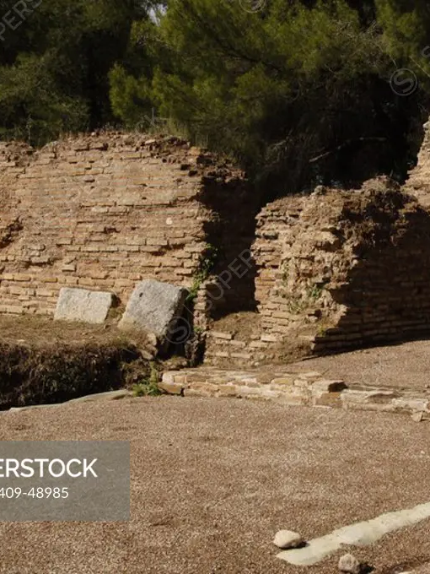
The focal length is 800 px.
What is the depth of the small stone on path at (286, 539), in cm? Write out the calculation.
Opposite edges: (272, 541), (304, 539)
Physical span ≈ 12.4 cm
Apparent span = √((304 - 272)² + (541 - 539)²) = 32 px
Distance = focal length · physical span / apparent span = 800 · 12.4 / 32 = 310.0 cm
